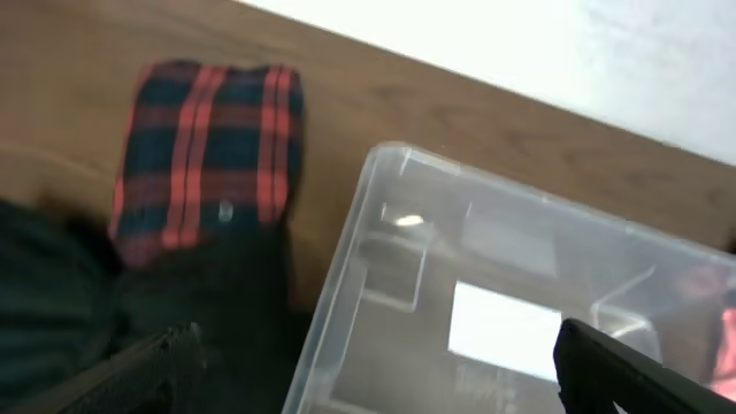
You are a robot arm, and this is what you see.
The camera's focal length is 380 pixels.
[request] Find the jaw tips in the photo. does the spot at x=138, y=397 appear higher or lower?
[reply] The spot at x=138, y=397 is lower in the photo.
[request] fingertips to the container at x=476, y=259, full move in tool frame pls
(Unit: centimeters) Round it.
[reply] In the tool frame, the offset from the fingertips to the container at x=476, y=259 is 11 centimeters to the right, 15 centimeters down and 27 centimeters forward.
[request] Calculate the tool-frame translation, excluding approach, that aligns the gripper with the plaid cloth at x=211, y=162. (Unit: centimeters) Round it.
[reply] To line the gripper up with the plaid cloth at x=211, y=162 in its own frame, it should move 14 centimeters to the left and 4 centimeters down.
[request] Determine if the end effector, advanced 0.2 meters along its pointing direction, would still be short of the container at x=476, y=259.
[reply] yep
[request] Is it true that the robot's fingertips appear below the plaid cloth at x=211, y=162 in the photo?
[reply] Yep.
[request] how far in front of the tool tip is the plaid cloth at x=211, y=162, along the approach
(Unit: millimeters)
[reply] The plaid cloth at x=211, y=162 is 251 millimeters ahead.
